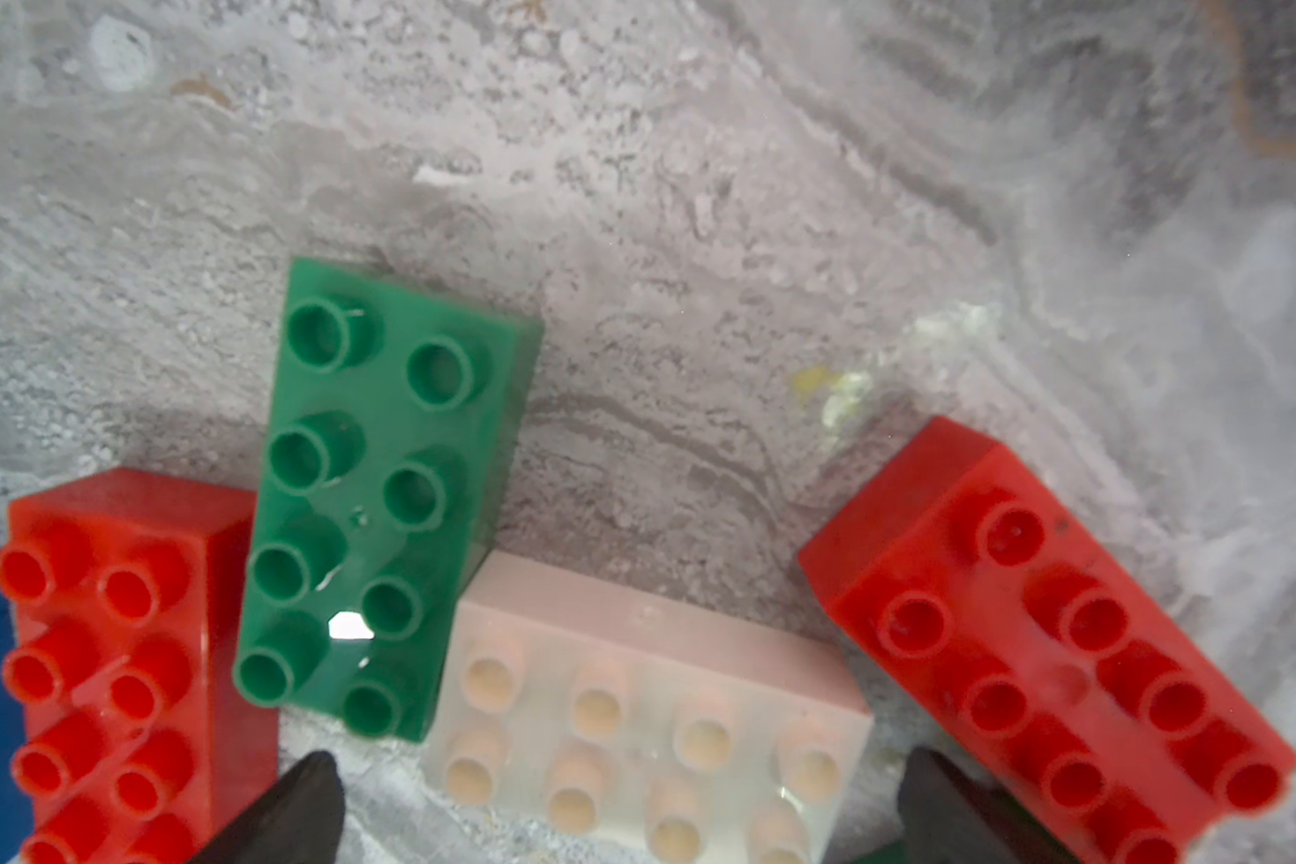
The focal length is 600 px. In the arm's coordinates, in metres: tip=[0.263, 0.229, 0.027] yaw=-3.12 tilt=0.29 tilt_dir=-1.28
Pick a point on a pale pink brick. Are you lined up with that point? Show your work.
Pale pink brick: at (648, 717)
Going straight down, the gripper lands at: (619, 787)
Error right in the picture ~ 0.005 m
Error up in the picture ~ 0.014 m
Picture right, in the arm's axes = (cos(yaw), sin(yaw)) = (cos(-3.12), sin(-3.12)) = (-1.000, -0.022)
Picture up, in the arm's axes = (-sin(yaw), cos(yaw)) = (0.022, -1.000)
Move = error right * picture right + error up * picture up = 0.005 * (-1.000, -0.022) + 0.014 * (0.022, -1.000) = (-0.005, -0.014) m
New position = tip + move = (0.263, 0.229) + (-0.005, -0.014) = (0.258, 0.215) m
Distance to move = sqrt((-0.005)**2 + (-0.014)**2) = 0.015 m
Lined up (within 0.02 m)? 0.015 < 0.02, so yes
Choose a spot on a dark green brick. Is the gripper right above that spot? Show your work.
Dark green brick: at (392, 496)
Going straight down, the gripper lands at: (619, 787)
Error right in the picture ~ -0.030 m
Error up in the picture ~ 0.046 m
Picture right, in the arm's axes = (cos(yaw), sin(yaw)) = (cos(-3.12), sin(-3.12)) = (-1.000, -0.022)
Picture up, in the arm's axes = (-sin(yaw), cos(yaw)) = (0.022, -1.000)
Move = error right * picture right + error up * picture up = -0.030 * (-1.000, -0.022) + 0.046 * (0.022, -1.000) = (0.031, -0.045) m
New position = tip + move = (0.263, 0.229) + (0.031, -0.045) = (0.294, 0.184) m
Distance to move = sqrt(0.031**2 + (-0.045)**2) = 0.055 m
Lined up (within 0.02 m)? 0.055 >= 0.02, so no
